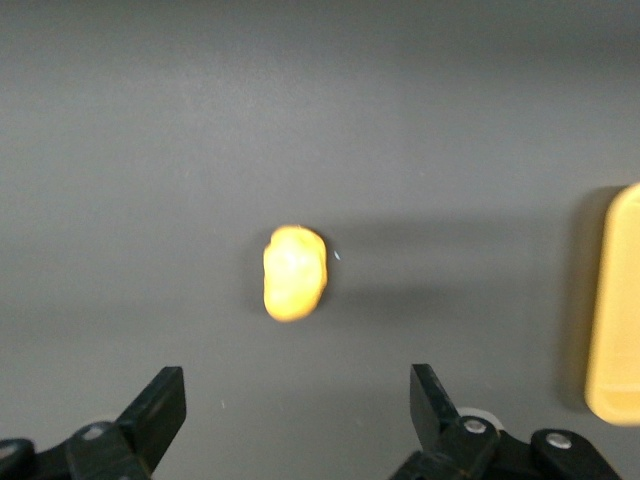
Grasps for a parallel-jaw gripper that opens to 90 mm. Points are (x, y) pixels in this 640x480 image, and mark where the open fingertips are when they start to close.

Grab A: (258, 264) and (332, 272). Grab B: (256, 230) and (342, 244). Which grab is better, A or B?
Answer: A

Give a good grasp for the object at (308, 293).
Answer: [[256, 272], [336, 271]]

